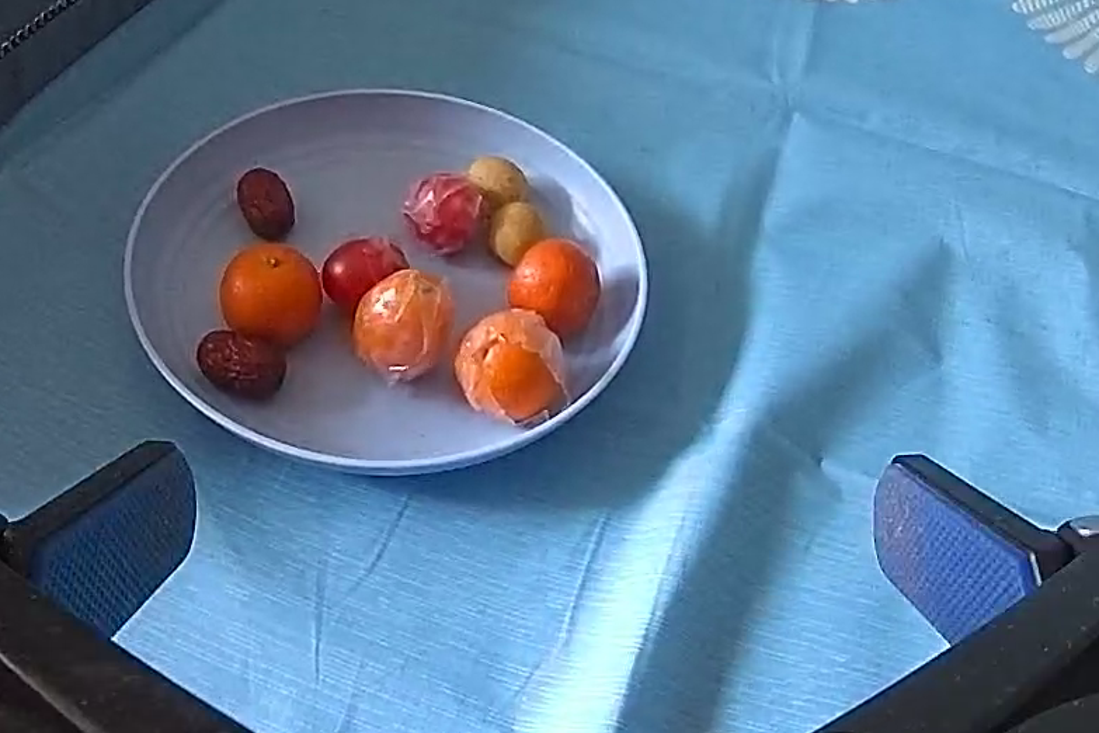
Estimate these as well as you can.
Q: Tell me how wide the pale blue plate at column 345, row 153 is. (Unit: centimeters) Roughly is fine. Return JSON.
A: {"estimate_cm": 19}
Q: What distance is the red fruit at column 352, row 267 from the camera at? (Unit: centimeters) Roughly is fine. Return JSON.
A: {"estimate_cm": 38}
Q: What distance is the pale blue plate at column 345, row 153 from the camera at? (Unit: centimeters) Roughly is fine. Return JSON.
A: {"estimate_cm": 45}
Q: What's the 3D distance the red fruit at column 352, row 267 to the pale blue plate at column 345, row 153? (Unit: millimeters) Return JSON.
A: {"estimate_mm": 83}
